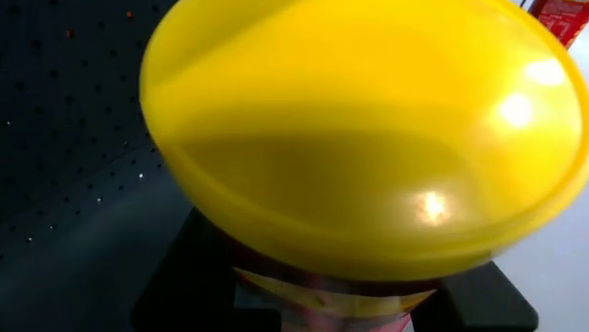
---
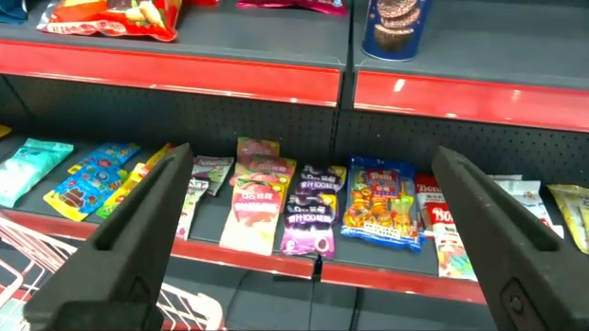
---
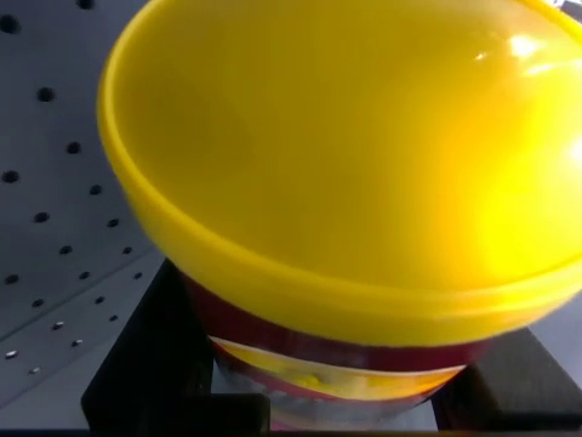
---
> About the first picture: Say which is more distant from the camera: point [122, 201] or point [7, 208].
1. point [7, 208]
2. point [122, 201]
2
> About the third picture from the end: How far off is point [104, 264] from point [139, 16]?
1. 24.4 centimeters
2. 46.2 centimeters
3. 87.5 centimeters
1
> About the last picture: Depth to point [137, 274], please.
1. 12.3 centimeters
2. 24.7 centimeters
2
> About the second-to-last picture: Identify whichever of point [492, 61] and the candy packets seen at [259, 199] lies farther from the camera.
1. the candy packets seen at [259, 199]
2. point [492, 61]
1
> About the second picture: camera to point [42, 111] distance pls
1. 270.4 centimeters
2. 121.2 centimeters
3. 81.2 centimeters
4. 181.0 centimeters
3
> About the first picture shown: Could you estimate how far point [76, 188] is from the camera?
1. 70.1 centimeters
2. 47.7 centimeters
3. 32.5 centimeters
3
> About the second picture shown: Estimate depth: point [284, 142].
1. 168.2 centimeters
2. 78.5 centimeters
2
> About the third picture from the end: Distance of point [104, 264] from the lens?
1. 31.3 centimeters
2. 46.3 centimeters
1
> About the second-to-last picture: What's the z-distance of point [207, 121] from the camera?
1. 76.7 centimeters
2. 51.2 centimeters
1
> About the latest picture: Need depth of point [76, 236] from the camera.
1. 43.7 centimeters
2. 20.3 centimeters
2
